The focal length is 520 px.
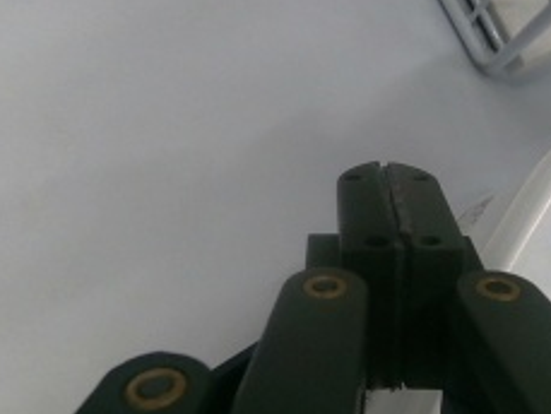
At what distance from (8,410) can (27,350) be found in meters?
0.014

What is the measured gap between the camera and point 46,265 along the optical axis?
13.8 centimetres

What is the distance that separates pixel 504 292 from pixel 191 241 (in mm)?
87

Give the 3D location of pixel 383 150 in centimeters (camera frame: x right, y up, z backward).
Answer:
(3.1, 1.6, -14.9)

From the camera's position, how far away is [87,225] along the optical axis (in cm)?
14.1

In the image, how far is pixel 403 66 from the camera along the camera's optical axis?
15.4 centimetres

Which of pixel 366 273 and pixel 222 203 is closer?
pixel 366 273

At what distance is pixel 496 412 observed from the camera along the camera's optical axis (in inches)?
2.34

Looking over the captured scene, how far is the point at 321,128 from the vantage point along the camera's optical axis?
0.489ft

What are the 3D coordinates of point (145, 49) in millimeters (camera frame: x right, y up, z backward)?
(-35, 43, -150)

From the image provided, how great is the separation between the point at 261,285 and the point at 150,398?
0.260 ft

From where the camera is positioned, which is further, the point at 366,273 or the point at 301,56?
the point at 301,56

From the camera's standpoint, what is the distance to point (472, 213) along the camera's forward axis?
0.478ft

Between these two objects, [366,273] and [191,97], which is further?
[191,97]

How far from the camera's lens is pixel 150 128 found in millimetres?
146

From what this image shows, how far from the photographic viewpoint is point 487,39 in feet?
0.498

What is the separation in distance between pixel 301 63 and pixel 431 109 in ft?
0.133

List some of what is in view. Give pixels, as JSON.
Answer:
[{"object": "white wire basket", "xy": [508, 6]}]
